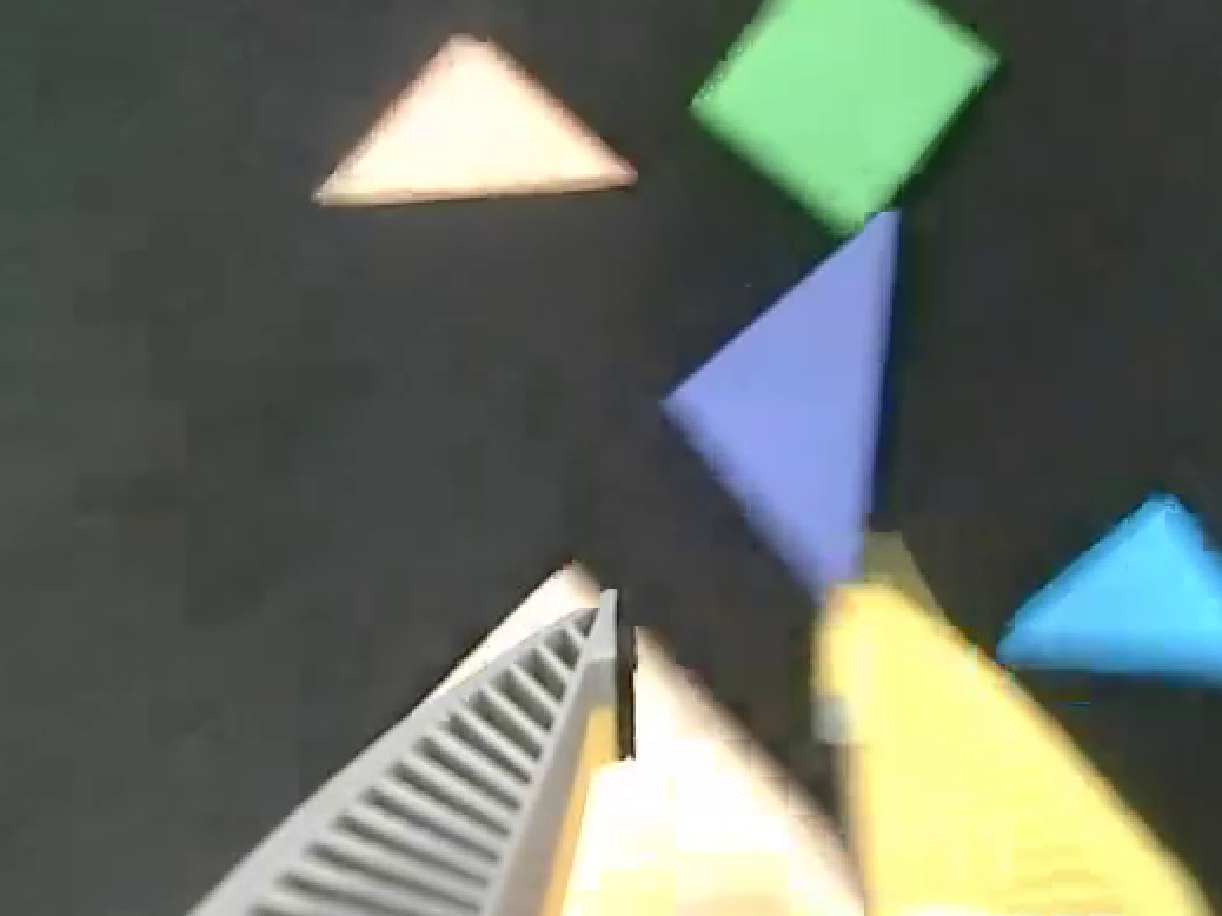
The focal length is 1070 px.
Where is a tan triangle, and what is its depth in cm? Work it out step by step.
Location: (467, 135)
Endpoints: (467, 35), (477, 195)
Size in the image = √((477 - 467)² + (195 - 35)²) = 160 px
Actual size ≈ 2.8 cm
Depth = focal length × actual size / size in the image = 1070 × 2.8 / 160 = 18.7 cm
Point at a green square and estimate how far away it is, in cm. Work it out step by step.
Location: (844, 76)
Endpoints: (753, 19), (933, 153)
Size in the image = √((933 - 753)² + (153 - 19)²) = 224 px
Actual size ≈ 3.6 cm
Depth = focal length × actual size / size in the image = 1070 × 3.6 / 224 = 17.2 cm
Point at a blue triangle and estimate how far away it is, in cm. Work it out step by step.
Location: (1138, 608)
Endpoints: (1136, 676), (1153, 496)
Size in the image = √((1153 - 1136)² + (676 - 496)²) = 181 px
Actual size ≈ 3.1 cm
Depth = focal length × actual size / size in the image = 1070 × 3.1 / 181 = 18.3 cm
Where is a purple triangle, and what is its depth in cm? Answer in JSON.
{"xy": [797, 406], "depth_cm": 17.9}
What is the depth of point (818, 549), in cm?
18.0
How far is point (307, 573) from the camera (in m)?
0.181
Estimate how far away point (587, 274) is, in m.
0.179
